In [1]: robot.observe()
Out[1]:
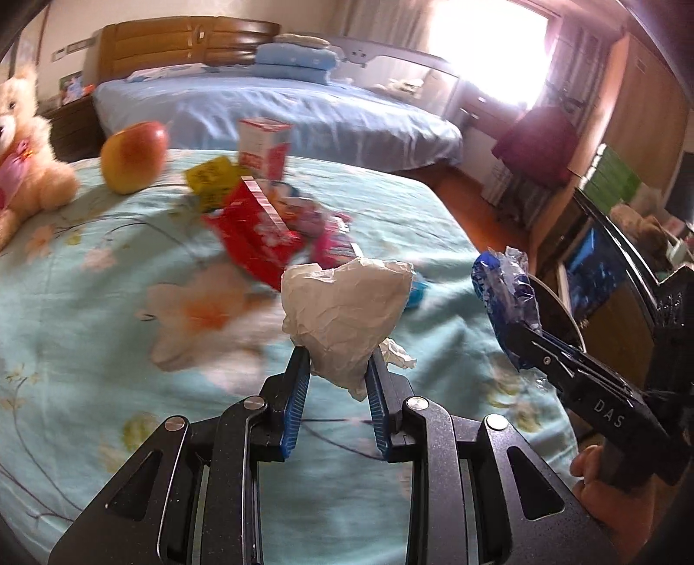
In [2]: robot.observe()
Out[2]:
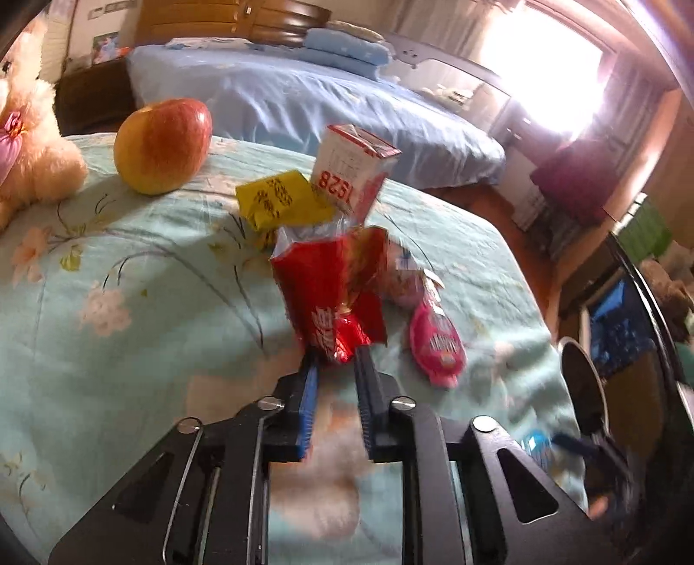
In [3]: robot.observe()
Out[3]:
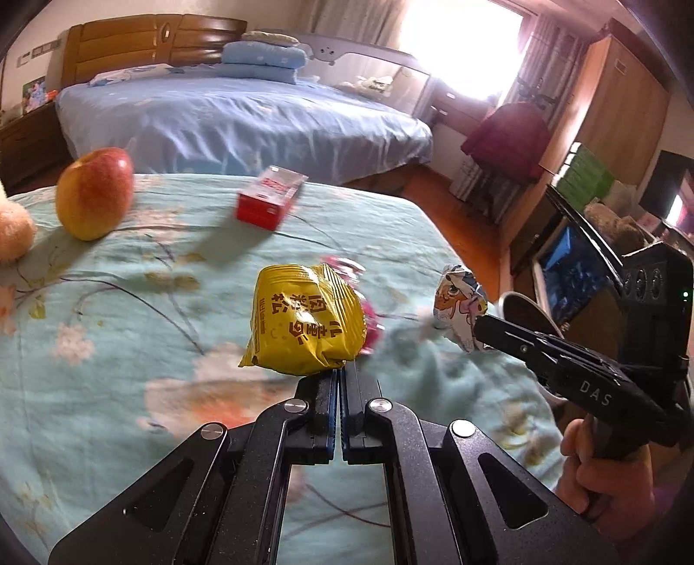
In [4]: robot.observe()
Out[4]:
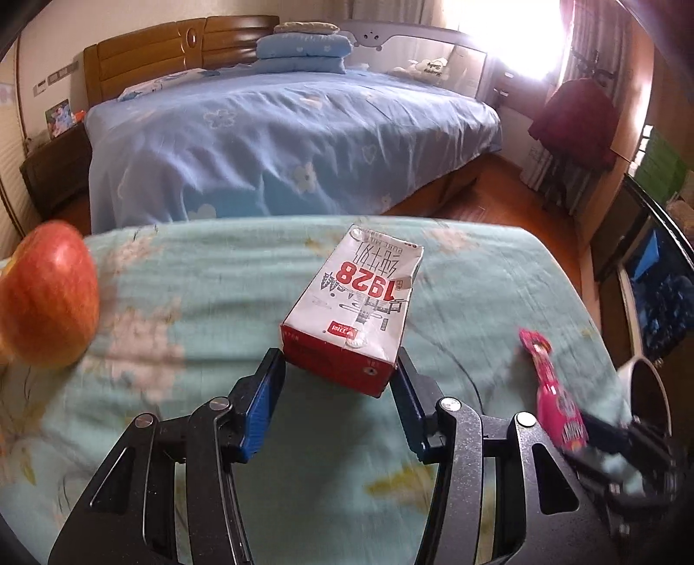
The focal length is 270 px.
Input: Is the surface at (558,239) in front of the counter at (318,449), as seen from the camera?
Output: No.
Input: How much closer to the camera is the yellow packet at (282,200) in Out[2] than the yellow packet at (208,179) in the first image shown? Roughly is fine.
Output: 5 centimeters.
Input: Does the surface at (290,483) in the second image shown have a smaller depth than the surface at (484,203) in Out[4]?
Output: Yes.
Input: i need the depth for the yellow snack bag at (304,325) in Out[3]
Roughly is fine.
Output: 10 centimeters.
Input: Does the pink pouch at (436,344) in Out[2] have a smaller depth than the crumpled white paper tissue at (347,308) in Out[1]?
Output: No.
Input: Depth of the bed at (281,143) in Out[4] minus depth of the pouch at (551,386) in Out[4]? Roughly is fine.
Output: 18 centimeters.
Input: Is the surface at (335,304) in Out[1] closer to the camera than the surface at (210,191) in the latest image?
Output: Yes.
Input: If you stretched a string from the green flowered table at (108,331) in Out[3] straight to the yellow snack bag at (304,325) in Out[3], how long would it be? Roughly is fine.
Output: 15 centimeters.
